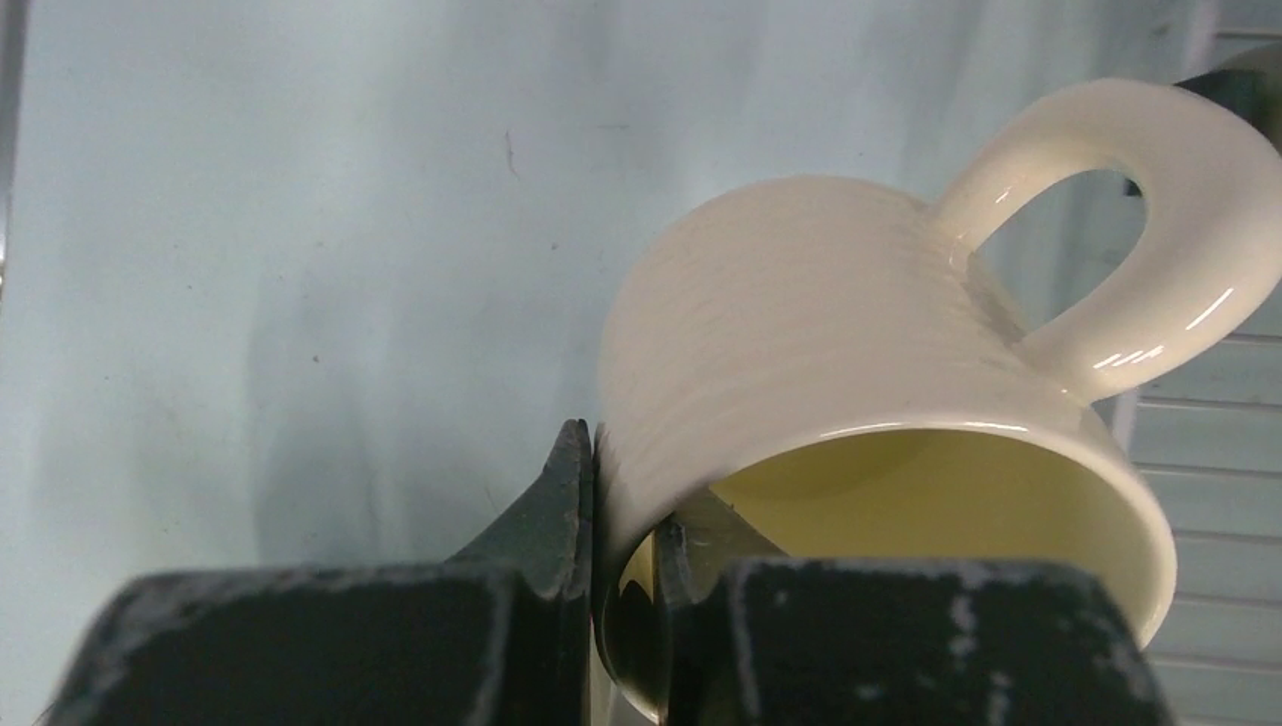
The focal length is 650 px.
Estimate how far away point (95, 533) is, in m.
0.300
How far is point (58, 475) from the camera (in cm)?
29.7
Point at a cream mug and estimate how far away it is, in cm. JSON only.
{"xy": [835, 384], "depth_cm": 8.6}
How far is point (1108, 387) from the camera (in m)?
0.090
